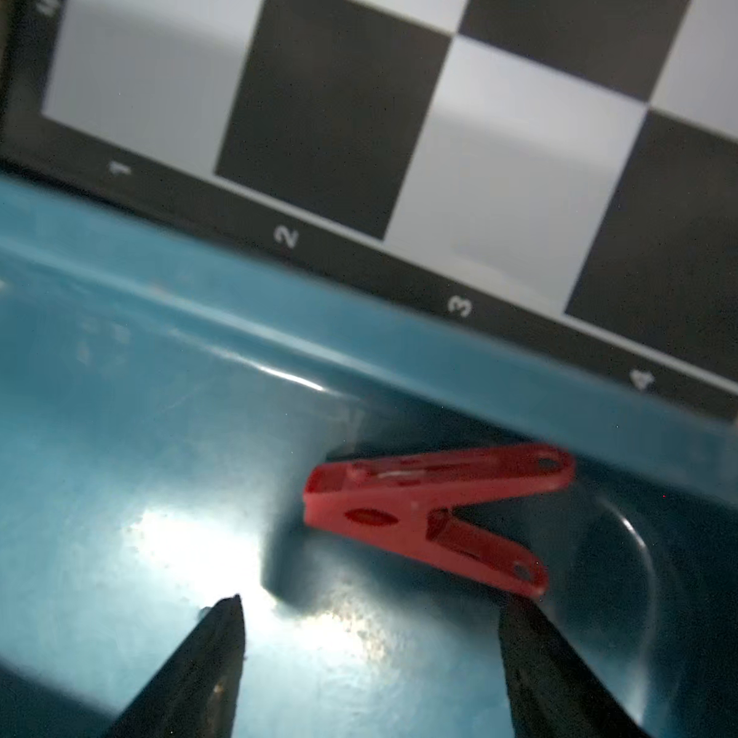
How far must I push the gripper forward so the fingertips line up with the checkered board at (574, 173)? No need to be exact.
Around 0.01 m forward.

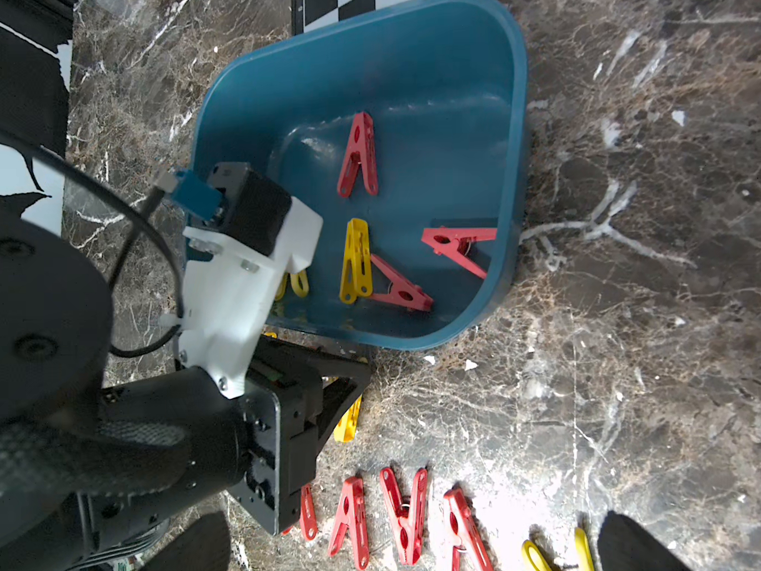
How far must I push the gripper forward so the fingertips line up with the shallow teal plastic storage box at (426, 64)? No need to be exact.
Around 0.20 m forward.

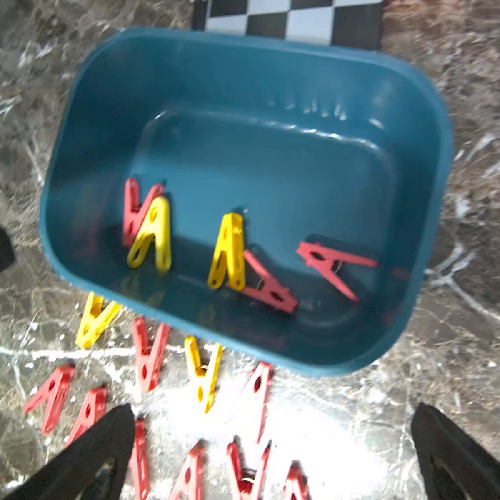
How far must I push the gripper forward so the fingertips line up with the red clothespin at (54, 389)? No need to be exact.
Around 0.11 m forward.

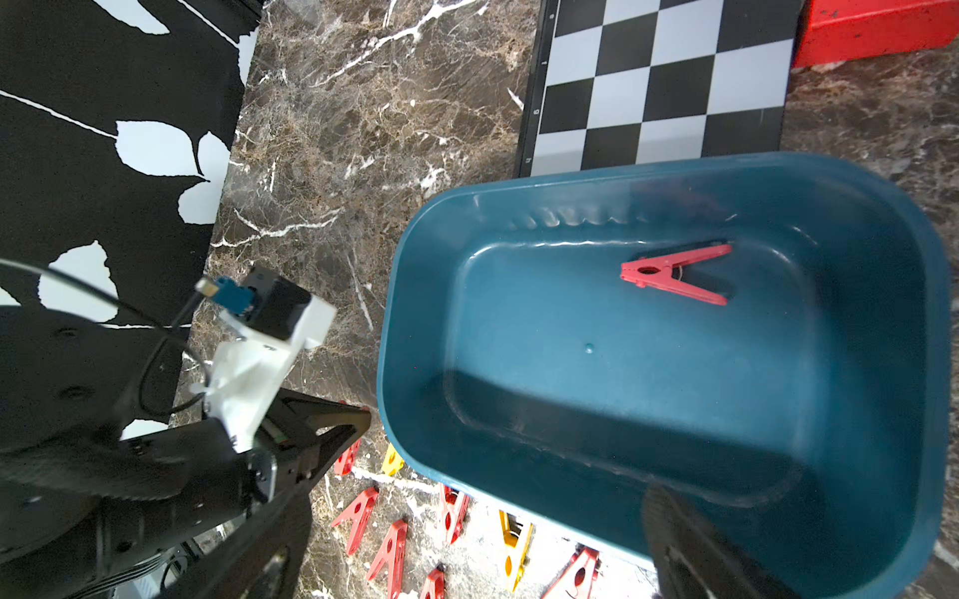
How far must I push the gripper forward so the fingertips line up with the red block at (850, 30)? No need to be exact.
Around 0.14 m forward.

